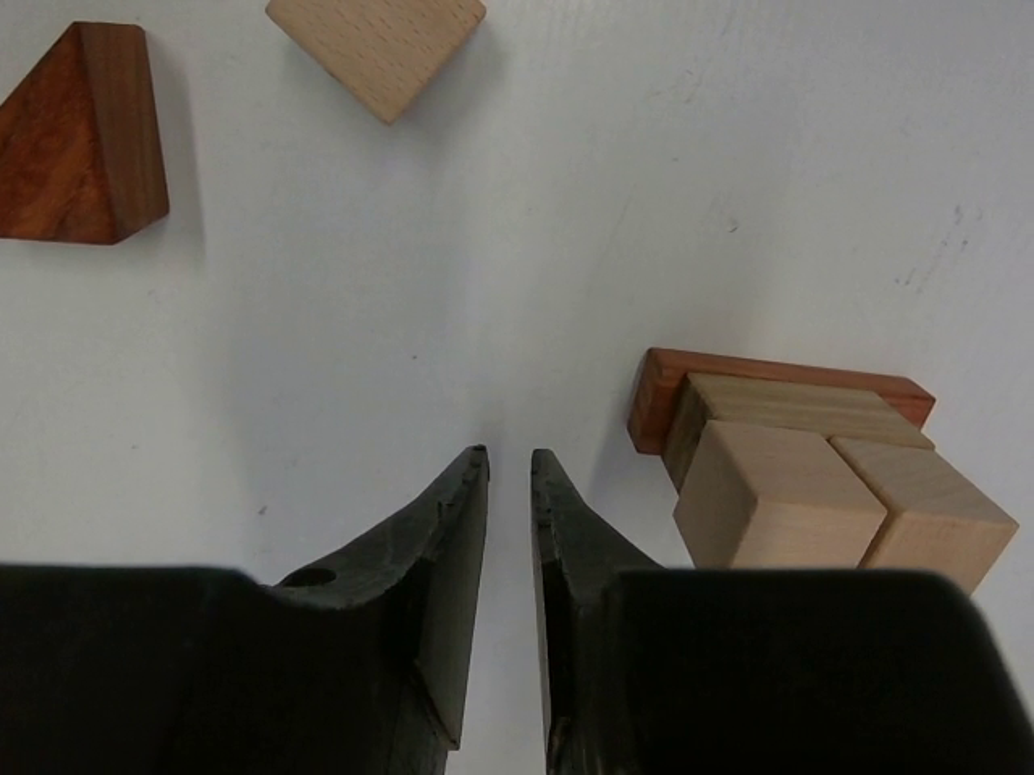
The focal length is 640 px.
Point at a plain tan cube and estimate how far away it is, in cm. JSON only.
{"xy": [769, 499], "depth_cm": 12.6}
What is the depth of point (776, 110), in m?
0.161
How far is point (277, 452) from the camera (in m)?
0.196
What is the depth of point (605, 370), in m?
0.192
